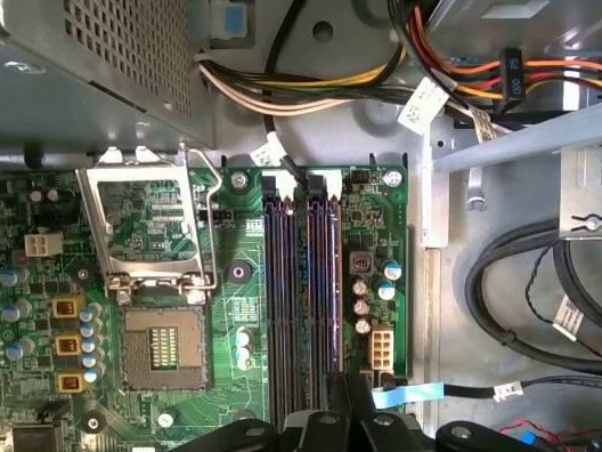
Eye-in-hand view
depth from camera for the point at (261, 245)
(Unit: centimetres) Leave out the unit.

21.5

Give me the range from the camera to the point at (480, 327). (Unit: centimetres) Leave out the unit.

22.3

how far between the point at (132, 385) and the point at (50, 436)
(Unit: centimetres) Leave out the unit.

5.1

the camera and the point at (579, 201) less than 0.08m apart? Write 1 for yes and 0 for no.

0

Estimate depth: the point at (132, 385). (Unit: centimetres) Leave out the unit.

21.8

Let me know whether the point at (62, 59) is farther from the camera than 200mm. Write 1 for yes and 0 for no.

0

